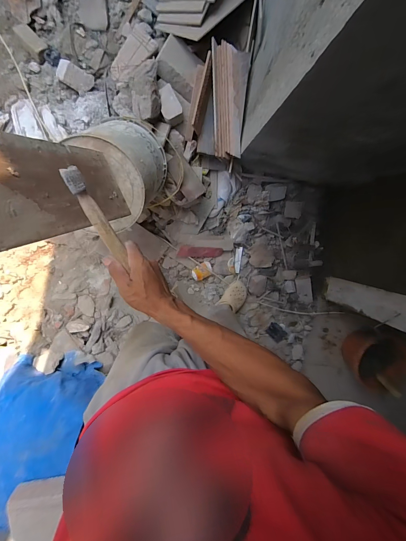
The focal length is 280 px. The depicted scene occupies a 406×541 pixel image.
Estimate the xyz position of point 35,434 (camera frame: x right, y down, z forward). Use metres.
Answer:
(-0.586, 0.575, 0.967)

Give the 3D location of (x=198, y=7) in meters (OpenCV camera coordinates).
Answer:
(-0.015, -0.965, 1.016)

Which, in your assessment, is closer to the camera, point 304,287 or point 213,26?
point 213,26

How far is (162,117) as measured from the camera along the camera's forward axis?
1091 mm

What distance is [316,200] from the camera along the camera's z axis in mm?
1492

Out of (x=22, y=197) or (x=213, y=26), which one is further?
(x=213, y=26)

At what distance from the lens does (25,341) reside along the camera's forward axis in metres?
1.368

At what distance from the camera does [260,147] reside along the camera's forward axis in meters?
1.010

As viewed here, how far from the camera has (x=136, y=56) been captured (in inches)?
40.53

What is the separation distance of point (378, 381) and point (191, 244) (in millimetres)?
1155

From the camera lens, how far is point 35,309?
53.58 inches

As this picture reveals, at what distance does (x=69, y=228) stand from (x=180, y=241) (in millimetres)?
834

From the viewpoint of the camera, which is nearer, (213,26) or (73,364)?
(213,26)

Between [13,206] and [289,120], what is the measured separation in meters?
0.731

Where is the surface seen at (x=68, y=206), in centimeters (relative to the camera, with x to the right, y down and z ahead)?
(-25.2, -12.0, 51.6)

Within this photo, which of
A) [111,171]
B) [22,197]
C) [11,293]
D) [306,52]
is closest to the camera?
[22,197]

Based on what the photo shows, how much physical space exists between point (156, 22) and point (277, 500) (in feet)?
4.810

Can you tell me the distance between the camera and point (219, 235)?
4.581ft

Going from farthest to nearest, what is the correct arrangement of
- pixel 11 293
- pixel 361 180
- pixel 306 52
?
pixel 11 293
pixel 361 180
pixel 306 52

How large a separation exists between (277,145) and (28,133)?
0.959 m

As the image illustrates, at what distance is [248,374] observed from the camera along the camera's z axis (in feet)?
1.289

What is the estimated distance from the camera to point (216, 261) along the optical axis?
1.433m

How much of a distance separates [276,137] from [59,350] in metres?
1.278
